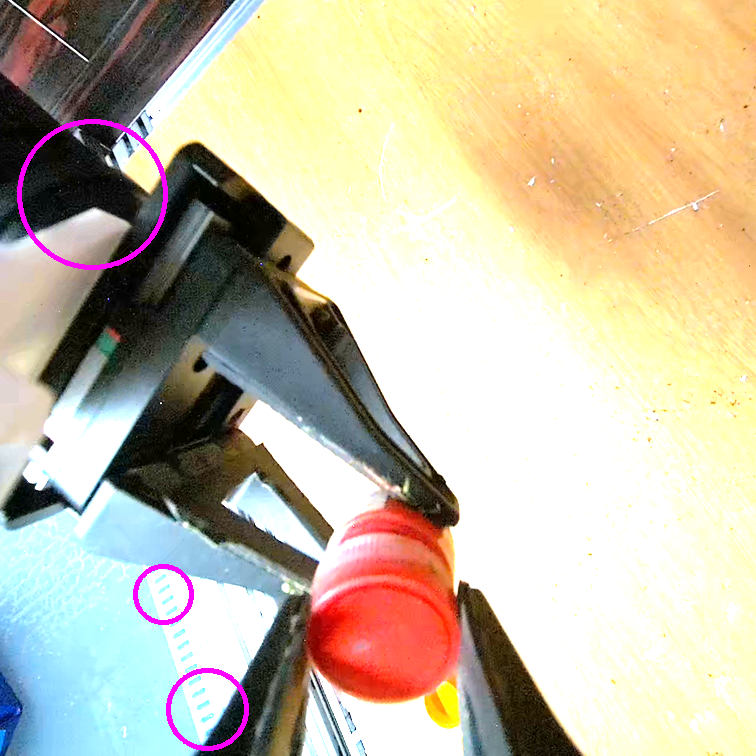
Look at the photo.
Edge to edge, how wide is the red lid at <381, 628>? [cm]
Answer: Something like 2.9 cm.
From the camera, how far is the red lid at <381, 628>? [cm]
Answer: Roughly 8.2 cm from the viewpoint.
